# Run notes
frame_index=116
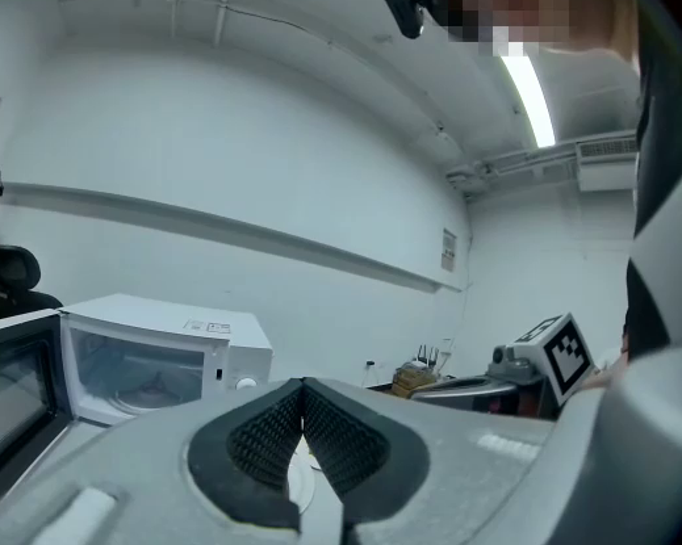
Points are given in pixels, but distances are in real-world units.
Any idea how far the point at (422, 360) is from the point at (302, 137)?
2.84 m.
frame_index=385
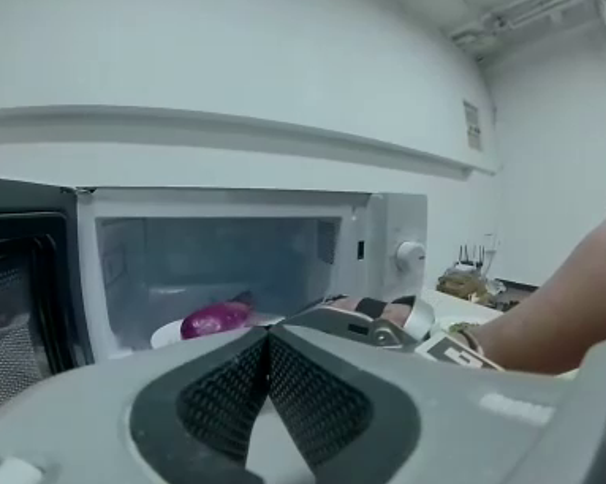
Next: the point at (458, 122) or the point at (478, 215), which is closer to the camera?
The point at (458, 122).
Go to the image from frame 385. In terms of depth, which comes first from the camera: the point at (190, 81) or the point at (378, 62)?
The point at (190, 81).
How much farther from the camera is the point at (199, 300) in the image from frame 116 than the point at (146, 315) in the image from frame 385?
0.79 m.
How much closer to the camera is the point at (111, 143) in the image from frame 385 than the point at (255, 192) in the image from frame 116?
0.30 m.
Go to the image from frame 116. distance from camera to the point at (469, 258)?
3.02 m.
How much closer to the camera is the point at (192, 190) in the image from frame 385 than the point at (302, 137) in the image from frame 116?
1.20 m.
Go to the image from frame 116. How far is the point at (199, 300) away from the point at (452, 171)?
3.30 m.
